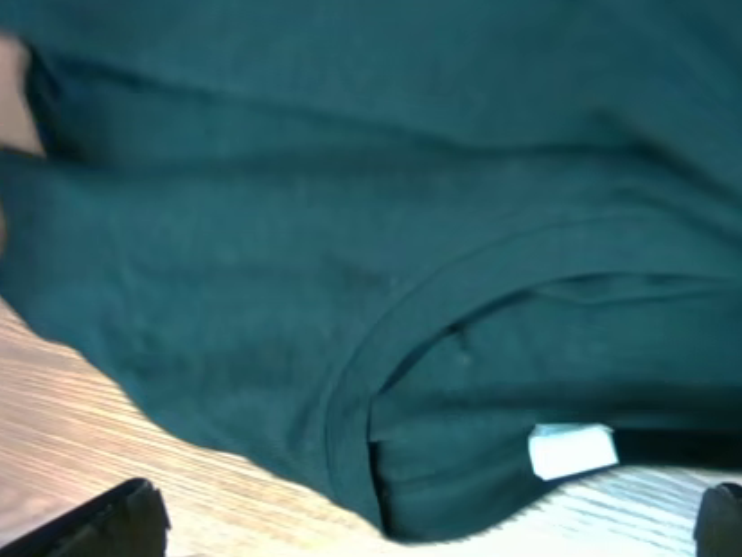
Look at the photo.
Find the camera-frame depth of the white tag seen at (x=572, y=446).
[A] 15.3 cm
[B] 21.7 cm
[B] 21.7 cm
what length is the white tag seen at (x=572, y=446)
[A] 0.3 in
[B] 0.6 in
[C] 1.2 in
[C] 1.2 in
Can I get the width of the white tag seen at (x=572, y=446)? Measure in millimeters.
18 mm
